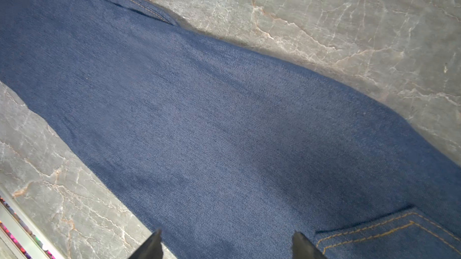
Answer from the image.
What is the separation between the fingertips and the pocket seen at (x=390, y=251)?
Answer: Around 6.9 inches to the pocket seen at (x=390, y=251).
